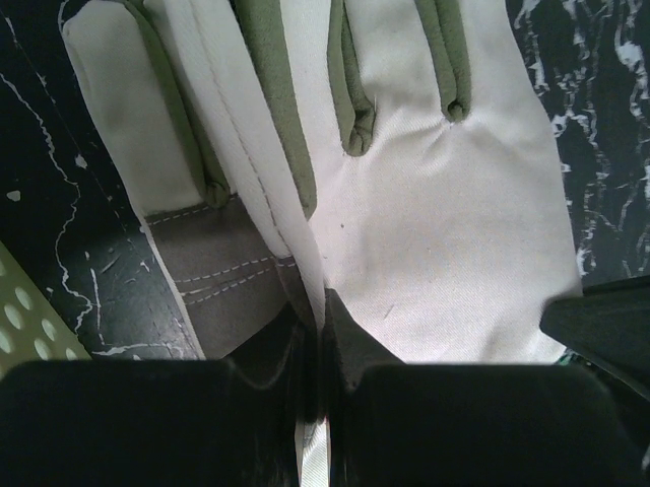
Input: the depth at the point at <405, 137>?
(1) 12.7 inches (2) 5.8 inches (3) 61.4 inches (4) 27.9 inches
Output: (2) 5.8 inches
Input: Which is nearer to the camera, would you say: the point at <467, 319> or the point at <253, 121>?
(1) the point at <467, 319> (2) the point at <253, 121>
Output: (2) the point at <253, 121>
Input: Estimate the distance from the camera to the point at <194, 330>.
(1) 7.5 inches (2) 11.8 inches
Output: (1) 7.5 inches
